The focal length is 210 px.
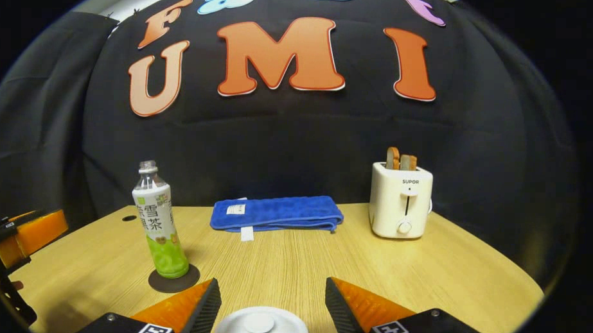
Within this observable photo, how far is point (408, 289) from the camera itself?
9.14 inches

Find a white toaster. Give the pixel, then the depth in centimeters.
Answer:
(402,200), 40.3 centimeters

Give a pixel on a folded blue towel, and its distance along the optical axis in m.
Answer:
(275,213), 0.571 m

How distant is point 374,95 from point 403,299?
616 millimetres

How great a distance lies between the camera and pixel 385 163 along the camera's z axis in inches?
24.21

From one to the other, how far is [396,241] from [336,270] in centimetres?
18.8

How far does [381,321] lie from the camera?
2.67 inches

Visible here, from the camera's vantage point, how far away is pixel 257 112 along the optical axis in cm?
62.8

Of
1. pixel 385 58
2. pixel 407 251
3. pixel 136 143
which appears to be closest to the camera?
pixel 407 251

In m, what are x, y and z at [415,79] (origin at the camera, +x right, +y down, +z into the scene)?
(0.415, -0.352, 0.564)

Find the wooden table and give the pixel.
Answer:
[435,277]

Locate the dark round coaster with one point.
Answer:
[173,284]

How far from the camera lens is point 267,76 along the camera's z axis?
60.0cm

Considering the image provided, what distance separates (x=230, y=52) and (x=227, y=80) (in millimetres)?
125

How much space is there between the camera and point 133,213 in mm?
603

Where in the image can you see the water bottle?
[159, 222]

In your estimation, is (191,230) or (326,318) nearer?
(326,318)

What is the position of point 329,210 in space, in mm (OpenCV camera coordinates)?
(96, 139, 573)

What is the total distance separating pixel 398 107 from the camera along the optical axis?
23.61 inches

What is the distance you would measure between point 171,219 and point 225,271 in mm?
145

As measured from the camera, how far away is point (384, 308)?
81mm

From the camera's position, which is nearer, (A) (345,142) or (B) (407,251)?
(B) (407,251)
